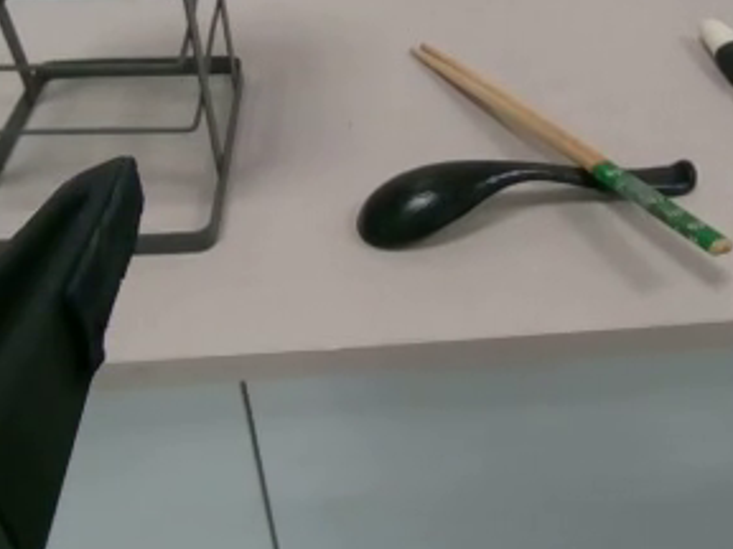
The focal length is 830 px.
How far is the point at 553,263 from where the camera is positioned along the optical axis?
0.366 m

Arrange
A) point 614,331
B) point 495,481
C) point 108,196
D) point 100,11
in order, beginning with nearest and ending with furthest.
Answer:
point 108,196 → point 614,331 → point 495,481 → point 100,11

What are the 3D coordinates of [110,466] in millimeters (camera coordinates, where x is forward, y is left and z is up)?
(403, 120, -90)

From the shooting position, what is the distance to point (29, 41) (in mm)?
519

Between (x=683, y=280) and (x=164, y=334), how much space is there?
0.221m

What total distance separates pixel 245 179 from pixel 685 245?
0.694 ft

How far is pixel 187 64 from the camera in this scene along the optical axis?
1.584 feet

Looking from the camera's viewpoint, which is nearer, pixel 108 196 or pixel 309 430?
pixel 108 196

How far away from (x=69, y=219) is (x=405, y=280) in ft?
0.844

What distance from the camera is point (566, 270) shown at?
36.2 centimetres

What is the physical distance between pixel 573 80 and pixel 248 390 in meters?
0.259

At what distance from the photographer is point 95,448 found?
391 mm

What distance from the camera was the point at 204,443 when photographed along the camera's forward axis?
1.290ft

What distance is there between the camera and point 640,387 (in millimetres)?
383

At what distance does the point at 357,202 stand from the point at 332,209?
0.043 ft

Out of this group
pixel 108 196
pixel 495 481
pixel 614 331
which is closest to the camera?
pixel 108 196

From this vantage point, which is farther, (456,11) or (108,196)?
(456,11)

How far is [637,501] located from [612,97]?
0.736 feet

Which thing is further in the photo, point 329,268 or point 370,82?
point 370,82

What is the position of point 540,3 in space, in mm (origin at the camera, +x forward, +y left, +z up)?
(542, -116, 181)

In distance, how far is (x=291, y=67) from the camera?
19.28 inches

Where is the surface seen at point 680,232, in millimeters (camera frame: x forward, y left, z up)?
(347, -133, 18)

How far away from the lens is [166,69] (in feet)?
1.586
